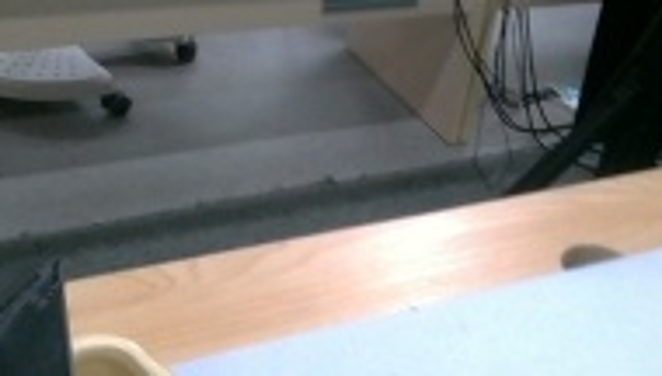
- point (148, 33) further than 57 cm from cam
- Yes.
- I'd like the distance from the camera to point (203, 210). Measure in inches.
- 59 in.
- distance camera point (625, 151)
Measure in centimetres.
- 153 cm.
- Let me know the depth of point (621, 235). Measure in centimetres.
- 50 cm.
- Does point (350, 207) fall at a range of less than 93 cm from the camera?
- No.
